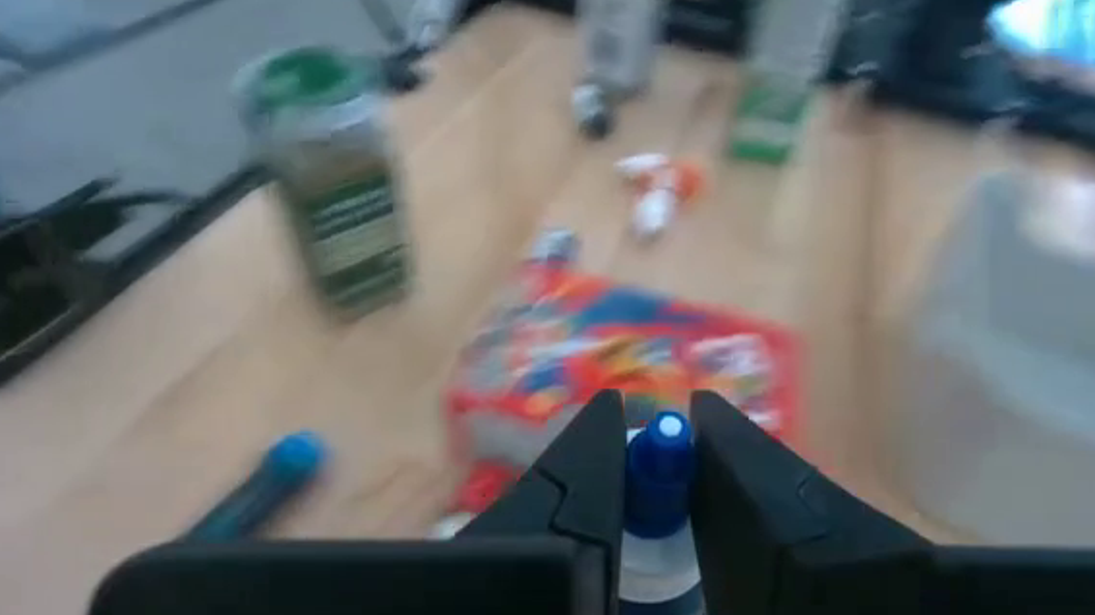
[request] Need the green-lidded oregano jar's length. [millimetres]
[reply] 109 millimetres
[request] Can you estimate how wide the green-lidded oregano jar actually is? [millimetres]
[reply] 41 millimetres
